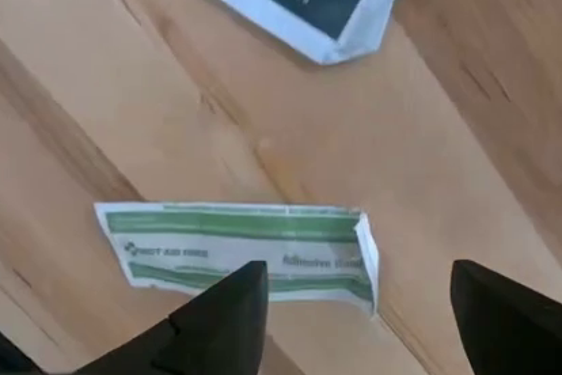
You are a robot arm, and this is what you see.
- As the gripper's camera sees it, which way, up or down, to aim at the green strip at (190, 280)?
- down
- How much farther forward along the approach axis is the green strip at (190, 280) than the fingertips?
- ~1.0 in
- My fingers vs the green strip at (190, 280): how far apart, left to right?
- left by 2.1 in
